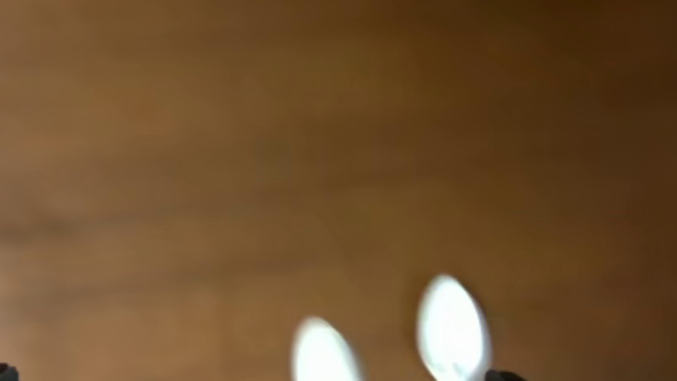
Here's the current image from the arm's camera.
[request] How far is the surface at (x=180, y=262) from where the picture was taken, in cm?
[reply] 35.5 cm
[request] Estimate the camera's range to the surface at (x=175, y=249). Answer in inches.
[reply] 14.1 in
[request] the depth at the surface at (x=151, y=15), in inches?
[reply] 15.9 in
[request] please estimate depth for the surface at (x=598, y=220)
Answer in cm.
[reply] 41.5 cm
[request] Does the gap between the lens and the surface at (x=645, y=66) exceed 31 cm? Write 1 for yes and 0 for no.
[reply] 1
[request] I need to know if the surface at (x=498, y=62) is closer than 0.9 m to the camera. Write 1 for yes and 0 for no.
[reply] 1
